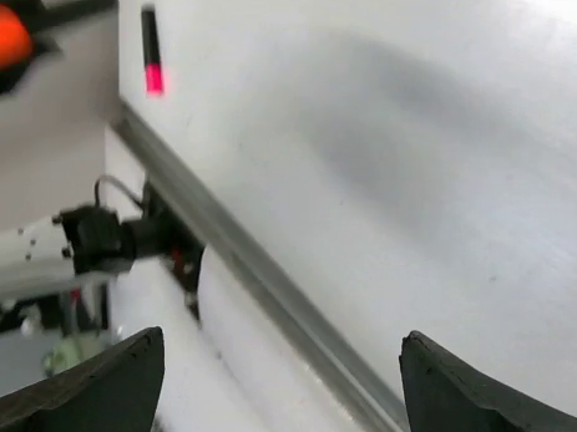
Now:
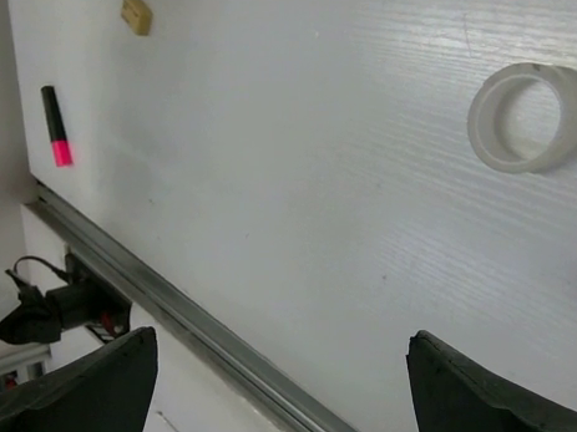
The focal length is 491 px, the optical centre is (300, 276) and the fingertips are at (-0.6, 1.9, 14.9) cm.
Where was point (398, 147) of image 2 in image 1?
[545, 139]
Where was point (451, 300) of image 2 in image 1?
[570, 321]
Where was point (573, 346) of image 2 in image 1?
out of view
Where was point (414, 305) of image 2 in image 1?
[523, 317]
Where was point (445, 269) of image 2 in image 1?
[571, 286]
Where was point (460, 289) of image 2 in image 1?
out of view
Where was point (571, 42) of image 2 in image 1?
out of view
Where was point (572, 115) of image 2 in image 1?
out of view
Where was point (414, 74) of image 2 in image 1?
out of view
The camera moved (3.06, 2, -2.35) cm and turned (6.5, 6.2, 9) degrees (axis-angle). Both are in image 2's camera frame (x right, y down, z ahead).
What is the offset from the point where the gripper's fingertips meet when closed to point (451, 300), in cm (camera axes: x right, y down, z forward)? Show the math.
Same point in image 1: (570, 321)
Lens distortion: small
Without the rotation = (570, 321) rotated by (-6.5, -6.2, -9) degrees = (515, 337)
Disparity in x = 515 - 451 = 64 px
Pixels from centre = 515 - 300 = 215 px
Depth = (focal length * move right - pixels from centre * move ahead) / disparity = (491 * 3.06 - 215 * (-2.35)) / 64 = (1502.46 - (-505.25)) / 64 = 2007.71 / 64 = 31.4 cm
Right of the camera = (x - centre x) * depth / focal length = (451 - 300) * 31.4 / 491 = 9.7 cm
Down from the camera = (y - centre y) * depth / focal length = (300 - 276) * 31.4 / 491 = 1.5 cm
Offset = (right, down, depth) - fingertips = (9.7, 1.5, 31.4) - (-0.6, 1.9, 14.9) = (10.3, -0.4, 16.5) cm
Between the fingers? no
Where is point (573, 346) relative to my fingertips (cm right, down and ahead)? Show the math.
Same point in image 1: out of view, so can't triangulate
Depth by eye ~ 25.6 cm
Right of the camera ~ 14.4 cm
Down from the camera ~ 3.7 cm
Offset = (right, down, depth) - fingertips = (14.4, 3.7, 25.6) - (-0.6, 1.9, 14.9) = (15.0, 1.8, 10.7) cm
Between the fingers? no
